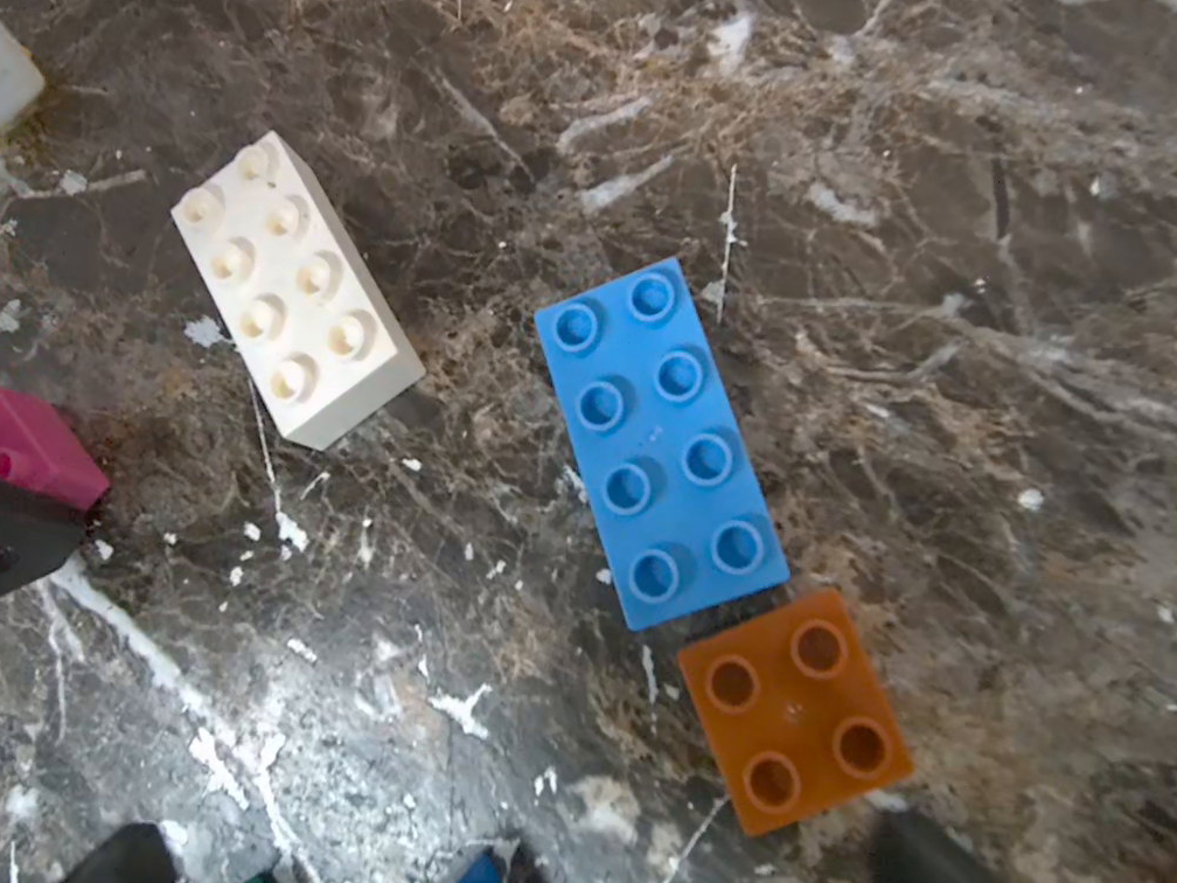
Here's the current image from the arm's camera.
From which side should air be blown at the orange square to move it toward the photo's middle, left or right?
Answer: right
If the camera had to face away from the orange square, which way would it rotate, left or right?
Answer: left
